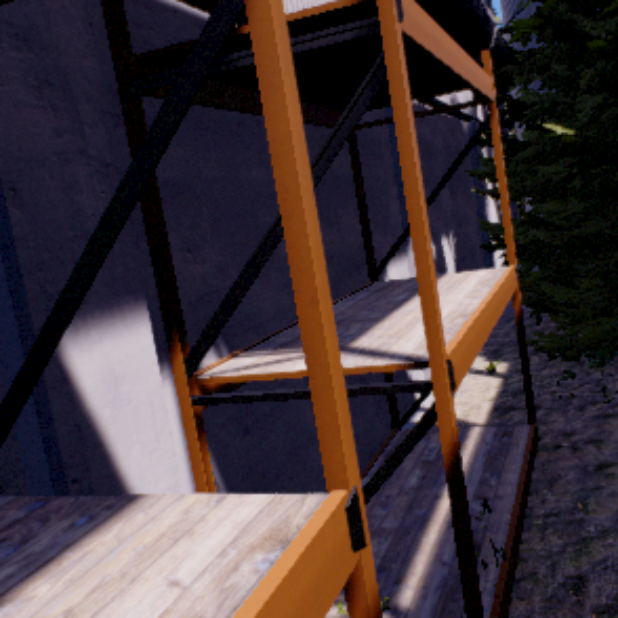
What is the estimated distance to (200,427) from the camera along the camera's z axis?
4.83 m

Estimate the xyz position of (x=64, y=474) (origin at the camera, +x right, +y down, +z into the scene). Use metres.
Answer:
(-1.22, 0.83, 3.52)

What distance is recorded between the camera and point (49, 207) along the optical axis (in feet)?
11.8

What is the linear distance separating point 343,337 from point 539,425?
4.67 meters

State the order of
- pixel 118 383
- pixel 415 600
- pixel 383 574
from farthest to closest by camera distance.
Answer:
pixel 383 574 → pixel 415 600 → pixel 118 383

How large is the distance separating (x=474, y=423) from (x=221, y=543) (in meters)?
7.66

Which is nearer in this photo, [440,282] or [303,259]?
[303,259]

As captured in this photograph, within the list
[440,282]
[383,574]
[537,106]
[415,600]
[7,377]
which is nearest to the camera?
[7,377]

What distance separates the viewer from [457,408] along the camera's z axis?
1013 centimetres

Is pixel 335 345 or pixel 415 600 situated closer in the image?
pixel 335 345

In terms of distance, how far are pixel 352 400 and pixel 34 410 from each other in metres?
4.86

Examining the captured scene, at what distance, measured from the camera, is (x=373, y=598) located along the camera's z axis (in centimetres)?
251

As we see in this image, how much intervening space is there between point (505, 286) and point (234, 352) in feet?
10.2

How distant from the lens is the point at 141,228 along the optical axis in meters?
4.62

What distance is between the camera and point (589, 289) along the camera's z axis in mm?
11151

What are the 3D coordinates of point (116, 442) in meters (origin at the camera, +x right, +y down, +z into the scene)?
(-1.06, 0.75, 3.89)

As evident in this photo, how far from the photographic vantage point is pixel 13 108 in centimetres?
343

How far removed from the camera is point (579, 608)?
16.5 ft

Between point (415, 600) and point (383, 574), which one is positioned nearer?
point (415, 600)

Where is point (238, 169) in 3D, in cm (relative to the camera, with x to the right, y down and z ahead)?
(-59, -123, 592)

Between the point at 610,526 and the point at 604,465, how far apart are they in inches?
54.1

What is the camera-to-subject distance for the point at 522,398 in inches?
396

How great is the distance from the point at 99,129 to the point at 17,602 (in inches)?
107
